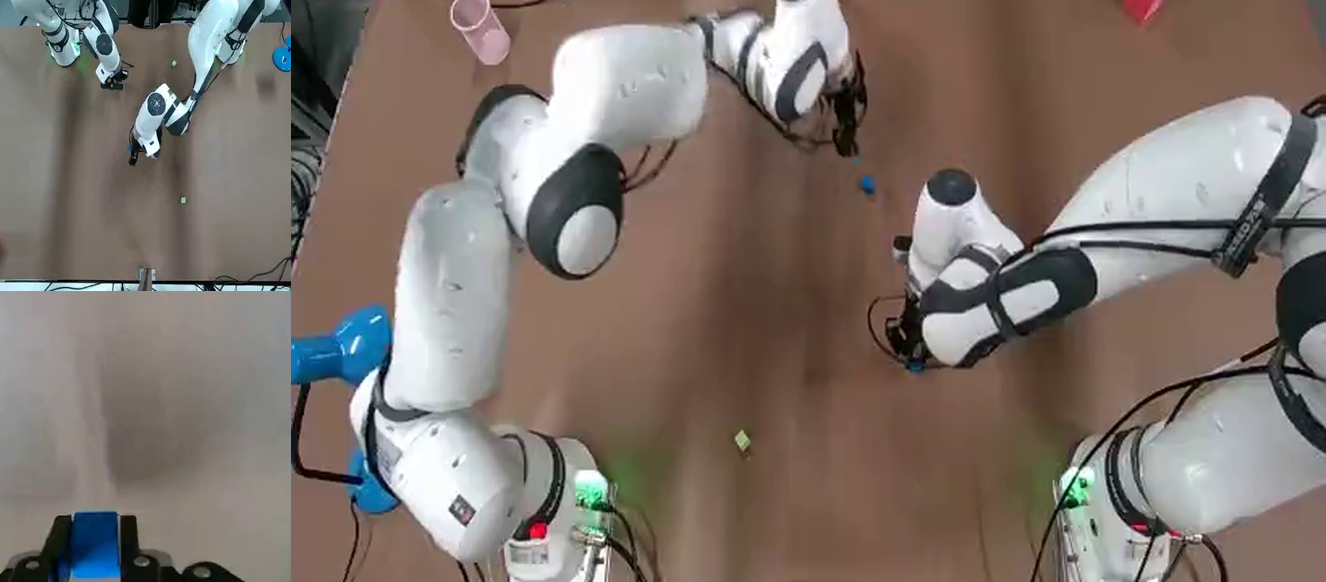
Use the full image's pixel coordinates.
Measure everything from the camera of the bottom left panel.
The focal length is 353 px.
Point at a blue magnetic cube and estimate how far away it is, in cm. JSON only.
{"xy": [95, 549], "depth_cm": 13.4}
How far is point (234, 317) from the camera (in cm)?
15.5
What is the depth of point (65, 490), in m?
0.19
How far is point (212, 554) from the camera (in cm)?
21.1
